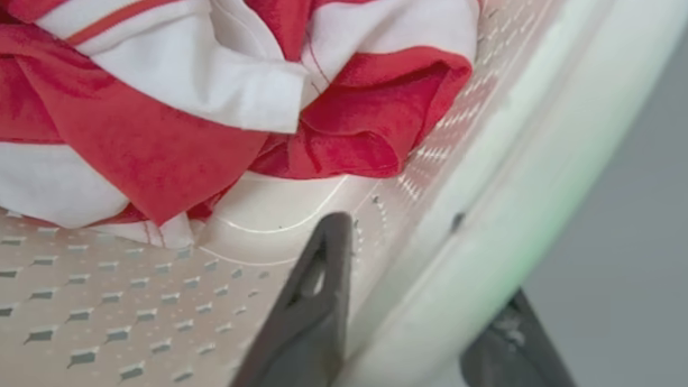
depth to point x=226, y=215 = 25.0 centimeters
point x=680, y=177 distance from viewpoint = 25.0 centimeters
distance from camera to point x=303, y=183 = 24.9 centimeters
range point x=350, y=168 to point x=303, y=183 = 2.4 centimeters
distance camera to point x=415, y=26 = 22.6 centimeters
